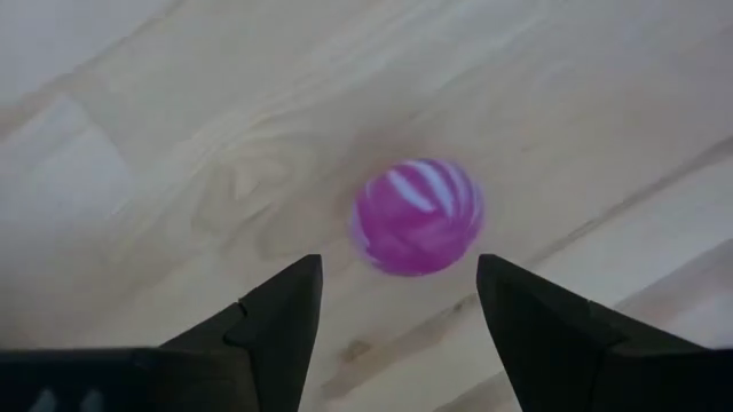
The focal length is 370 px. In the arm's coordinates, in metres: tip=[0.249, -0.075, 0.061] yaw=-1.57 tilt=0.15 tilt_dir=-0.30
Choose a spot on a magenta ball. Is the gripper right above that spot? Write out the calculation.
Magenta ball: pixel (417, 215)
Where the gripper would land: (394, 246)
Offset right in the image ≈ 0.008 m
Offset up in the image ≈ 0.012 m
Image right, in the arm's axes = (cos(yaw), sin(yaw)) = (cos(-1.57), sin(-1.57)) = (0.001, -1.000)
Image up, in the arm's axes = (-sin(yaw), cos(yaw)) = (1.000, 0.001)
Move = offset right × image right + offset up × image up = 0.008 × (0.001, -1.000) + 0.012 × (1.000, 0.001) = (0.012, -0.008) m
New position = tip + move = (0.249, -0.075) + (0.012, -0.008) = (0.261, -0.083) m
Distance to move = √(0.012² + (-0.008)²) = 0.014 m
Lined up (within 0.02 m)? 0.014 < 0.02, so yes
